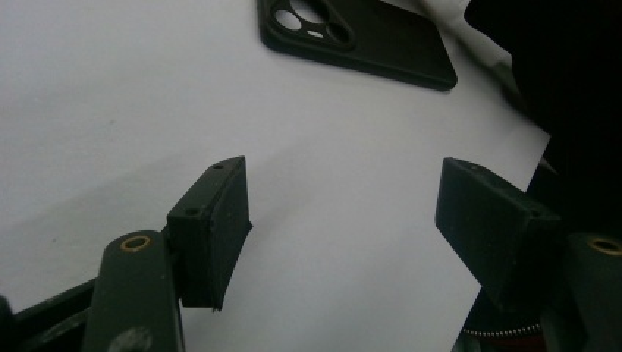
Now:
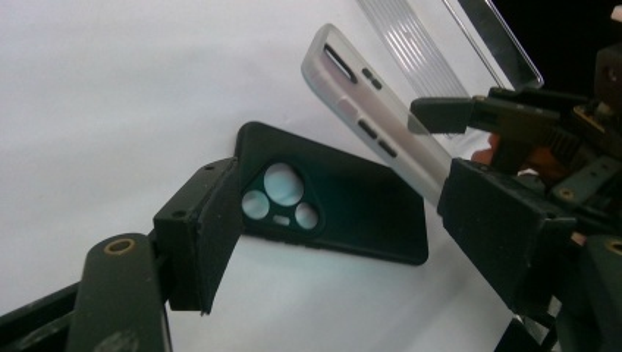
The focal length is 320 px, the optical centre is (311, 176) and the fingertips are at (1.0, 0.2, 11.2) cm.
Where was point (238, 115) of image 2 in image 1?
out of view
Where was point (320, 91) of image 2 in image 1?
out of view
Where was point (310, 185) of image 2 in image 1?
[332, 9]
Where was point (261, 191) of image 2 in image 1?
[289, 11]
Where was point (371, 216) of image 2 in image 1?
[396, 41]
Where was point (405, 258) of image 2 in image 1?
[438, 79]
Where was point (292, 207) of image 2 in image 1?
[322, 25]
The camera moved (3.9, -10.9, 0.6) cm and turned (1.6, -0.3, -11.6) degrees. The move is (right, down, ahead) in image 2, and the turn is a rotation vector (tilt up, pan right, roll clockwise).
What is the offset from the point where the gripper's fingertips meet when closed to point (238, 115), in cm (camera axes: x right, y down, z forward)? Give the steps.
In image 1: out of view, so can't triangulate
Estimated depth ~ 22.3 cm
Right of the camera = (x - centre x) * depth / focal length = (238 - 311) * 22.3 / 320 = -5.1 cm
Down from the camera = (y - centre y) * depth / focal length = (115 - 176) * 22.3 / 320 = -4.3 cm
Offset = (right, down, depth) - fingertips = (-5.1, -4.3, 22.3) - (1.0, 0.2, 11.2) = (-6.1, -4.5, 11.1) cm
Would the fingertips close on that exact spot? no
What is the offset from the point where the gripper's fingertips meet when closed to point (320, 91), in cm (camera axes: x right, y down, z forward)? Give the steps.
In image 1: out of view, so can't triangulate
Estimated depth ~ 12.9 cm
Right of the camera = (x - centre x) * depth / focal length = (320 - 311) * 12.9 / 320 = 0.4 cm
Down from the camera = (y - centre y) * depth / focal length = (91 - 176) * 12.9 / 320 = -3.4 cm
Offset = (right, down, depth) - fingertips = (0.4, -3.4, 12.9) - (1.0, 0.2, 11.2) = (-0.6, -3.6, 1.7) cm
Would the fingertips close on that exact spot? no
